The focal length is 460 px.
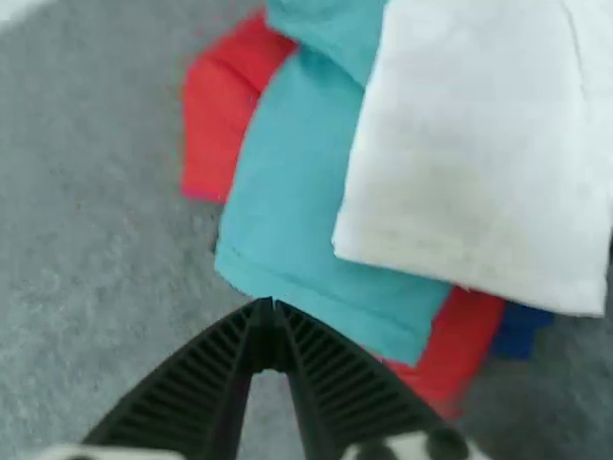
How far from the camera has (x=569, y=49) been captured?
0.754 ft

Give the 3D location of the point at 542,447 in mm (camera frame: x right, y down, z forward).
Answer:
(126, 116, 246)

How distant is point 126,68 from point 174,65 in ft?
0.144

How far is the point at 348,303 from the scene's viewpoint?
244 mm

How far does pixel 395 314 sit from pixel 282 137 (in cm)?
11.7

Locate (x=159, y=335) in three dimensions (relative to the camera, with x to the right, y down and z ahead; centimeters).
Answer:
(-10.0, 7.2, 30.9)

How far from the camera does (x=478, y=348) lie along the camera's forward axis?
255 millimetres

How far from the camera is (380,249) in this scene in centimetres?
23.2

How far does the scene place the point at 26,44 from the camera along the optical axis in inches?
15.95

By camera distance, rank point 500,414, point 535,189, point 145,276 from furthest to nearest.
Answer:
point 145,276
point 500,414
point 535,189

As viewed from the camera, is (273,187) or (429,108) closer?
(429,108)

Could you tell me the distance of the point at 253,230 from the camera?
0.260 m

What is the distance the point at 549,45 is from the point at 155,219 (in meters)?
0.264

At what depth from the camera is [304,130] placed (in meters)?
0.257

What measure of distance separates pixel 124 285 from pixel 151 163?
0.092m

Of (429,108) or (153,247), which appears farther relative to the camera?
(153,247)

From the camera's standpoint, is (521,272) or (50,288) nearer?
(521,272)

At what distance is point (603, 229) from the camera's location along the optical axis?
0.220 meters

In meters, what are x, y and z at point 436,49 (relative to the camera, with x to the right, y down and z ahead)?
(0.066, -0.092, 0.235)

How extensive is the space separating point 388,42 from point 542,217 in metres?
0.117

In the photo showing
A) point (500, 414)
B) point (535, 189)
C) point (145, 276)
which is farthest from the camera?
point (145, 276)

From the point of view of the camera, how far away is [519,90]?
0.752 ft

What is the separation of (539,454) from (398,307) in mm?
110
